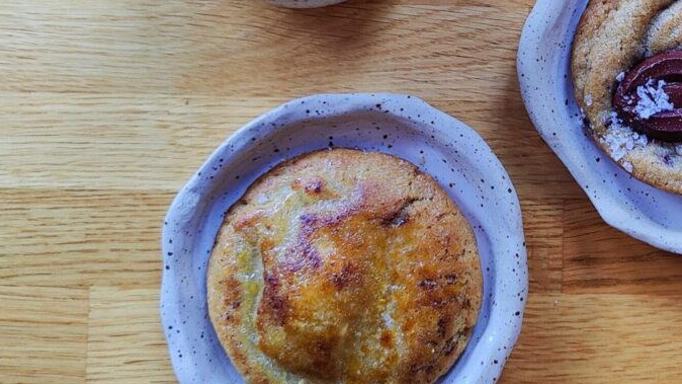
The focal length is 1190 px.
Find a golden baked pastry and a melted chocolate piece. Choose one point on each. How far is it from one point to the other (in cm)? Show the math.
Golden baked pastry: at (342, 282), depth ~ 36.9 cm
Melted chocolate piece: at (678, 95), depth ~ 38.2 cm
Gap across the image ~ 12.0 cm
Depth gap = 38.2 - 36.9 = 1.3 cm
Distance = sqrt(gap across the image**2 + depth gap**2) = sqrt(12.0**2 + 1.3**2) = 12.1 cm
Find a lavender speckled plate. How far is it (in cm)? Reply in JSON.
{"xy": [359, 132], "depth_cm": 39.2}
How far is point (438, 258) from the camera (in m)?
0.38
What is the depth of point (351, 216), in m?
0.38
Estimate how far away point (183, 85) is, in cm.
41.1
